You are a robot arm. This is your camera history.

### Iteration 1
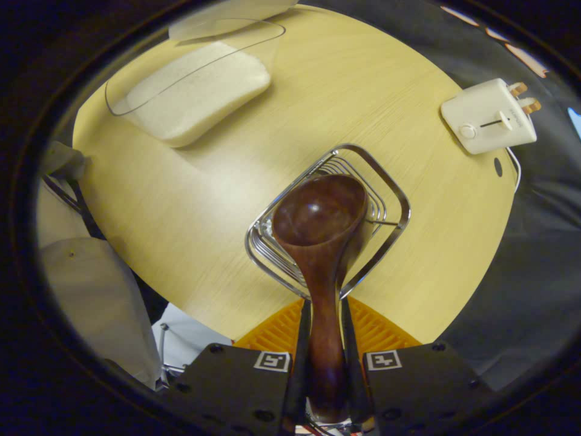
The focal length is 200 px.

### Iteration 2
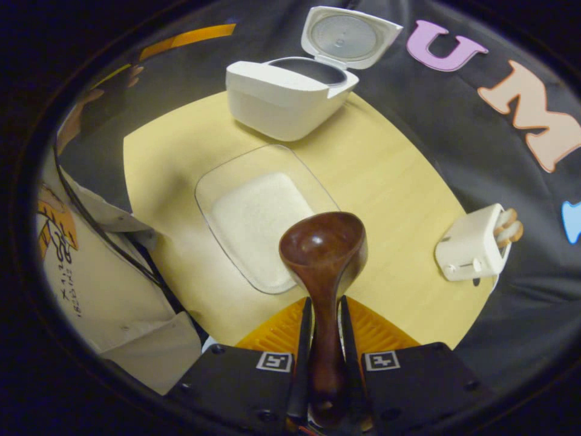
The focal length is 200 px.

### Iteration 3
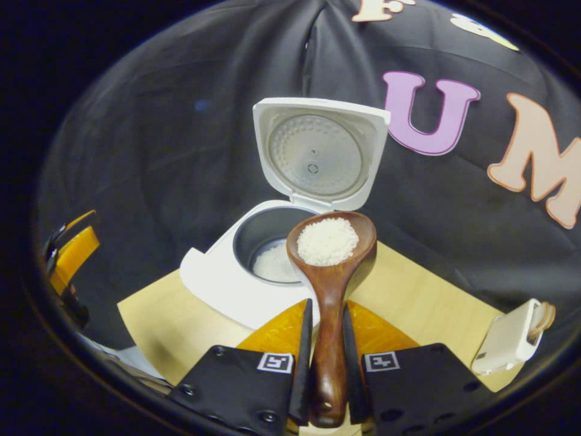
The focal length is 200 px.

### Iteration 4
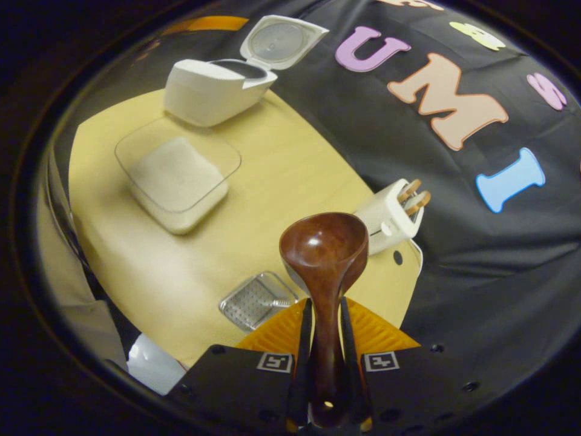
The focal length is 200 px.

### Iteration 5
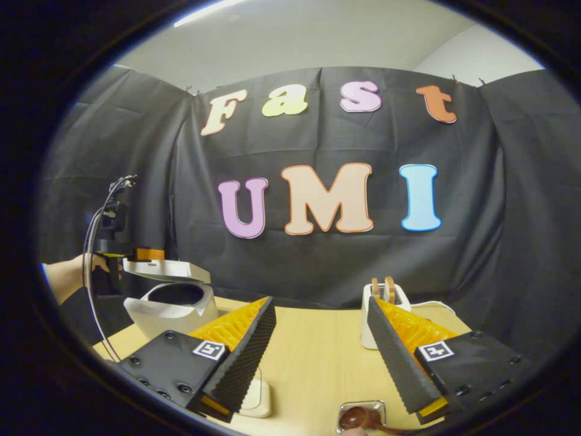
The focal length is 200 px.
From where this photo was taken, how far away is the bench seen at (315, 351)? 408 millimetres
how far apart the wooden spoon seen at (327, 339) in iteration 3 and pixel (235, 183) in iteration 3 669 millimetres
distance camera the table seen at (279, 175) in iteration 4 475 millimetres
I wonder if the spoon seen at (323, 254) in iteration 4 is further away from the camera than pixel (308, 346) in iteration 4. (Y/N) Y
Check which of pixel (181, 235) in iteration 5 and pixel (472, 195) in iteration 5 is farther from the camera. pixel (181, 235) in iteration 5
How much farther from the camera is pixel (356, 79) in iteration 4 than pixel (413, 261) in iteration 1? 293 millimetres
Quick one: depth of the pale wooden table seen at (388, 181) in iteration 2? 427 millimetres
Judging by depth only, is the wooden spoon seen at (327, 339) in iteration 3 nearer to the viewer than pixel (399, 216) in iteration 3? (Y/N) Y
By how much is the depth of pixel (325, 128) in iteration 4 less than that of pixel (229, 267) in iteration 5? 178 millimetres
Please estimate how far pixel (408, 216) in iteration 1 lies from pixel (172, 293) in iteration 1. 321 millimetres
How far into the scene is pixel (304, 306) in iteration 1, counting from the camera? 118 millimetres
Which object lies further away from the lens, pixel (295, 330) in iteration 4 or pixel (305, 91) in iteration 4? pixel (305, 91) in iteration 4
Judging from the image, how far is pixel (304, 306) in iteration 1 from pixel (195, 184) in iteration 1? 171 millimetres
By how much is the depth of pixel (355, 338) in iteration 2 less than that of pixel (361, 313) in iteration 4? 25 millimetres
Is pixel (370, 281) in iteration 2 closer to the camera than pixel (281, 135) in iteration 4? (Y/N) Y
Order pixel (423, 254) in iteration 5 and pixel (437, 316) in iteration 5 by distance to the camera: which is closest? pixel (437, 316) in iteration 5
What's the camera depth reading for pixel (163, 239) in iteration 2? 317 millimetres
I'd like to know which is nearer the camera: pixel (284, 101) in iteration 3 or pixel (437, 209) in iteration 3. pixel (284, 101) in iteration 3
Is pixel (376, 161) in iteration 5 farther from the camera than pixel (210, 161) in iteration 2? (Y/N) Y
